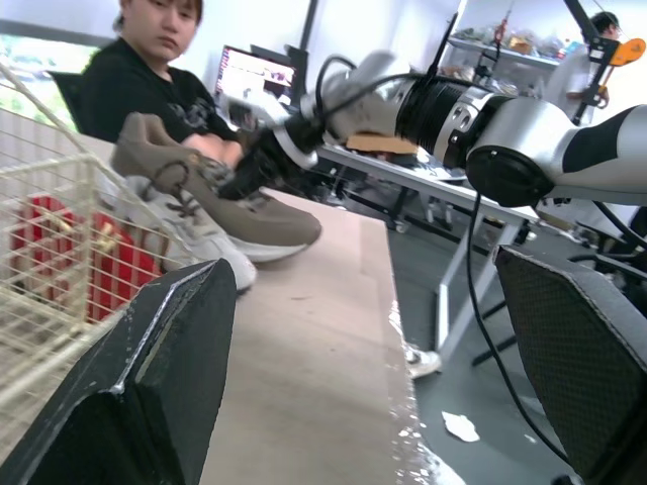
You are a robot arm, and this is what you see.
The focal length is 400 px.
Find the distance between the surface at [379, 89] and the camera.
I'd estimate 34.3 cm.
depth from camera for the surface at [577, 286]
7.0 cm or so.
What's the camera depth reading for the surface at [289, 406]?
Estimated at 27.8 cm.
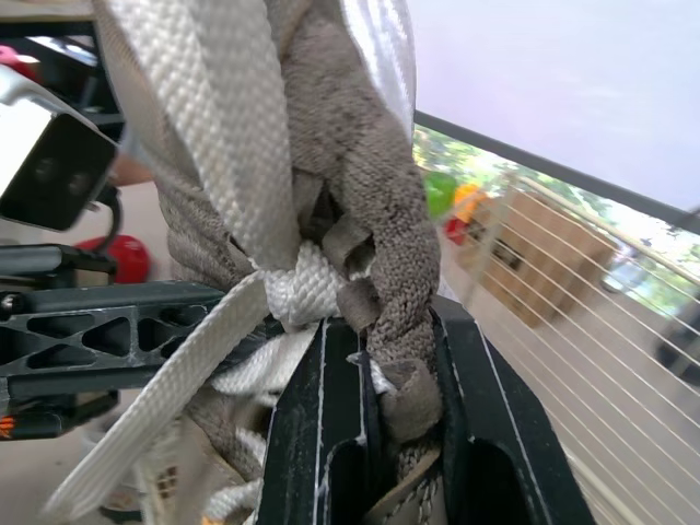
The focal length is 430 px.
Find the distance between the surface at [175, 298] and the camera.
I'd estimate 10.7 cm.
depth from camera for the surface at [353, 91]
6.9 cm or so.
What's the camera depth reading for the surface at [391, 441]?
Estimated at 6.7 cm.
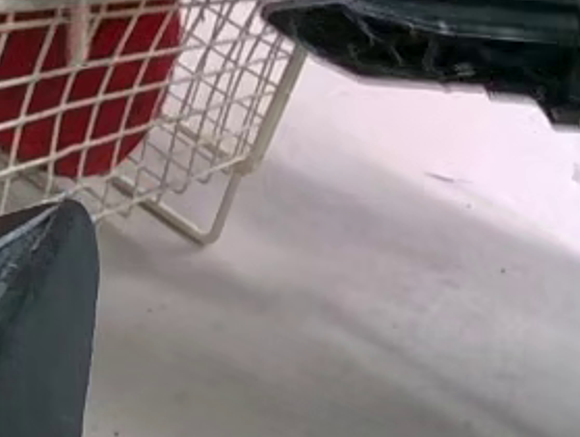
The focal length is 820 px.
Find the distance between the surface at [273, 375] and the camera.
I'd estimate 24.3 cm.
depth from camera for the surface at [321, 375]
25.2 cm or so.
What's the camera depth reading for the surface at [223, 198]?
Estimated at 29.6 cm.
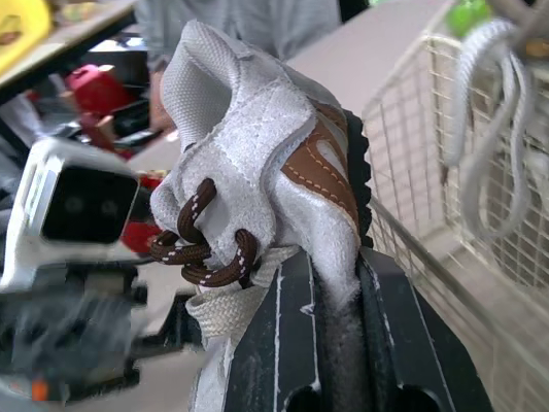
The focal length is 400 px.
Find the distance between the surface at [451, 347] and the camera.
I'd estimate 6.3 cm.
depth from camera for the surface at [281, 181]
9.8 cm or so.
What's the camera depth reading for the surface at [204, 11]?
Estimated at 87.0 cm.
